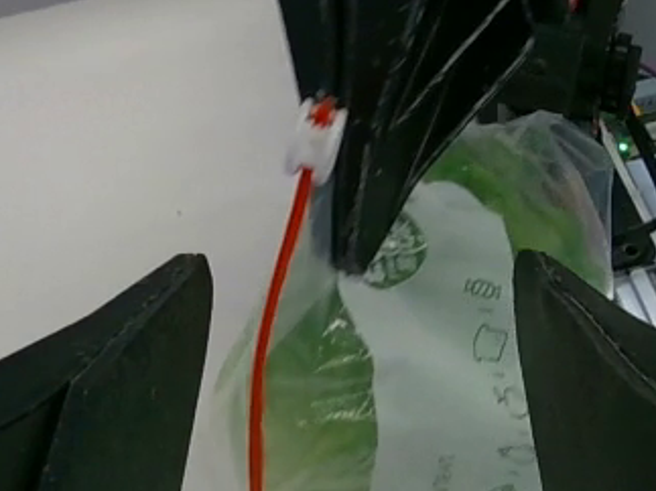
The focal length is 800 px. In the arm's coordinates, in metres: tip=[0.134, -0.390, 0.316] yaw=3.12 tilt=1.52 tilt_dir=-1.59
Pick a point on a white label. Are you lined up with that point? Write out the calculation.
White label: pixel (453, 485)
Going straight down, the gripper lands at: (404, 411)
Offset right in the picture ≈ 0.010 m
Offset up in the picture ≈ -0.013 m
Picture right, in the arm's axes = (cos(yaw), sin(yaw)) = (cos(3.12), sin(3.12)) = (-1.000, 0.022)
Picture up, in the arm's axes = (-sin(yaw), cos(yaw)) = (-0.022, -1.000)
Move = offset right · picture right + offset up · picture up = 0.010 · (-1.000, 0.022) + (-0.013) · (-0.022, -1.000) = (-0.010, 0.013) m
New position = tip + move = (0.134, -0.390) + (-0.010, 0.013) = (0.124, -0.377) m
Distance to move = √((-0.010)² + 0.013²) = 0.016 m
Lined up (within 0.02 m)? 0.016 < 0.02, so yes
